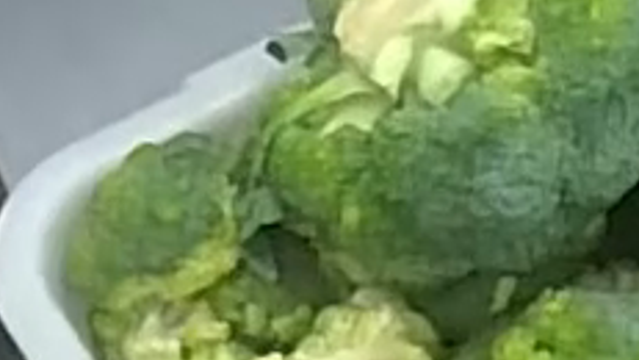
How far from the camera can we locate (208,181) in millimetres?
427

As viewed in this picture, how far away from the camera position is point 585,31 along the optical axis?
36.9cm

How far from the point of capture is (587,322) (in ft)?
1.261

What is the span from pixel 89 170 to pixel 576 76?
14.9 cm

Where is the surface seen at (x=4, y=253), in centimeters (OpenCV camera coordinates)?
(-8.7, 2.0, 42.9)

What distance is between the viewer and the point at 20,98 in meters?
0.645

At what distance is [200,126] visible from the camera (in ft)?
1.501

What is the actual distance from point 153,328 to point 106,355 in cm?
2.0

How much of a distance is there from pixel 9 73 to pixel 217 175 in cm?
24.6

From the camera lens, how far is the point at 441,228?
379 millimetres

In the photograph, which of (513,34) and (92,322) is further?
(92,322)

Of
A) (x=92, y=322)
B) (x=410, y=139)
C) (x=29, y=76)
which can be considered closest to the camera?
(x=410, y=139)

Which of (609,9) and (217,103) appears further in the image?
(217,103)

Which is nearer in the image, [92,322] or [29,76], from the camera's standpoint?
[92,322]

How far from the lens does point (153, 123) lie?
0.459 m

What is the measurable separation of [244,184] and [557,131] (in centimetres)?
9.7

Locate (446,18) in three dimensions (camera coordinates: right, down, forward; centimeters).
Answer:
(3.1, -4.0, 38.8)

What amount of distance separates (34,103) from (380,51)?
0.285 m

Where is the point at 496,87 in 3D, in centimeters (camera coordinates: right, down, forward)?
(4.2, -2.2, 37.2)

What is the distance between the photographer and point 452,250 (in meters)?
0.388

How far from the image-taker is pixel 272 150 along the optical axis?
1.356 ft

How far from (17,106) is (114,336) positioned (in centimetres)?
21.0

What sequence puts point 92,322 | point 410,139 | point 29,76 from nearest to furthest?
point 410,139
point 92,322
point 29,76
